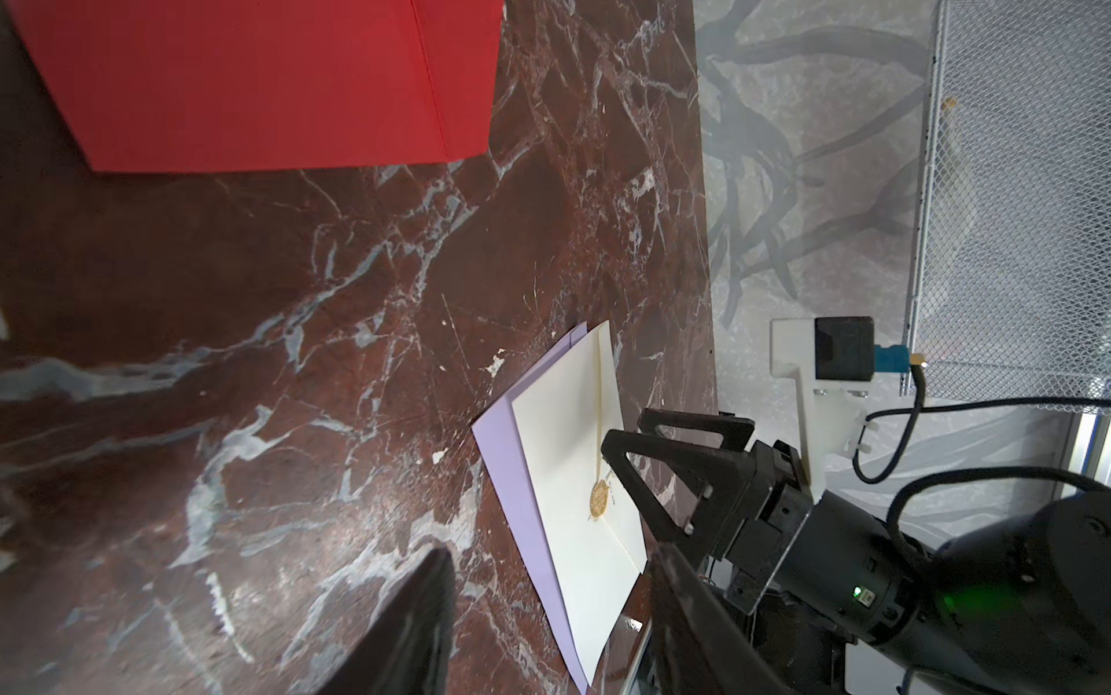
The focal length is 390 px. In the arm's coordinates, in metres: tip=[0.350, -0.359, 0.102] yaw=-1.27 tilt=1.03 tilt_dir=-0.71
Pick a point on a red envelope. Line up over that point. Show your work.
Red envelope: at (187, 85)
Going straight down, the gripper lands at: (363, 491)
Gap right in the picture ≈ -0.050 m
Gap up in the picture ≈ 0.115 m
Picture right, in the arm's axes = (cos(yaw), sin(yaw)) = (cos(-1.27), sin(-1.27)) = (0.296, -0.955)
Picture up, in the arm's axes = (-sin(yaw), cos(yaw)) = (0.955, 0.296)
Move = gap right × picture right + gap up × picture up = -0.050 × (0.296, -0.955) + 0.115 × (0.955, 0.296) = (0.095, 0.082) m
Goal = tip + move = (0.350, -0.359) + (0.095, 0.082) = (0.445, -0.277) m
Length of the move = √(0.095² + 0.082²) = 0.125 m
Already lined up (within 0.02 m)? 0.125 ≥ 0.02, so no
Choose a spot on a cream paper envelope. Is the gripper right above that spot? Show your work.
Cream paper envelope: at (569, 409)
Going straight down, the gripper lands at: (363, 491)
Gap right in the picture ≈ 0.129 m
Gap up in the picture ≈ 0.013 m
Picture right, in the arm's axes = (cos(yaw), sin(yaw)) = (cos(-1.27), sin(-1.27)) = (0.296, -0.955)
Picture up, in the arm's axes = (-sin(yaw), cos(yaw)) = (0.955, 0.296)
Move = gap right × picture right + gap up × picture up = 0.129 × (0.296, -0.955) + 0.013 × (0.955, 0.296) = (0.051, -0.119) m
Goal = tip + move = (0.350, -0.359) + (0.051, -0.119) = (0.401, -0.478) m
Length of the move = √(0.051² + (-0.119)²) = 0.129 m
Lined up (within 0.02 m)? 0.129 ≥ 0.02, so no
